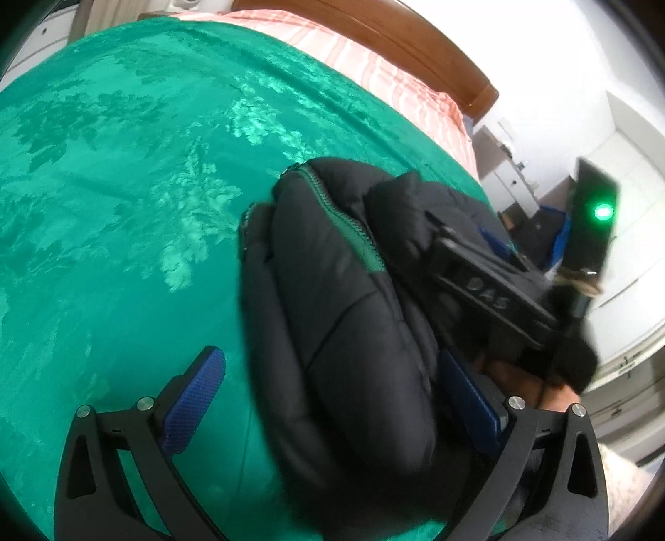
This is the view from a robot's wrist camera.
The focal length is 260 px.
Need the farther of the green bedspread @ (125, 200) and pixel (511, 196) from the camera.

pixel (511, 196)

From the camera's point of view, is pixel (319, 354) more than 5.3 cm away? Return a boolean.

true

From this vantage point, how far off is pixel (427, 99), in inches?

46.0 in

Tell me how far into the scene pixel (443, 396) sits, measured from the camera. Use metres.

0.095 m

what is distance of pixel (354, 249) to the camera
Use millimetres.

124 mm

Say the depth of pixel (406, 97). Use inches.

41.4 in

